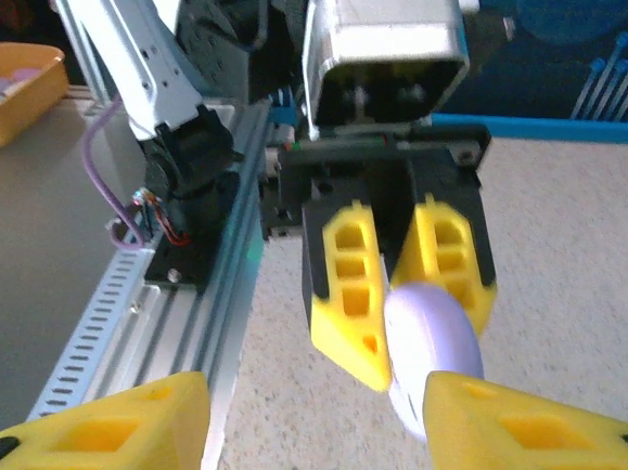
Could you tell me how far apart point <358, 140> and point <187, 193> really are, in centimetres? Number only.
30.8
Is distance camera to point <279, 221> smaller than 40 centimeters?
Yep
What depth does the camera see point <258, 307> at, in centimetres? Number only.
44.5
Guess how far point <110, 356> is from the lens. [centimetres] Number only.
40.3
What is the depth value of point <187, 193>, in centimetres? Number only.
44.2
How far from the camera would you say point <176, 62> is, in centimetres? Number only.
38.9
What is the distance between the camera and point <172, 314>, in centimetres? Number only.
43.8
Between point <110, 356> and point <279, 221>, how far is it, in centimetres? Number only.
30.2
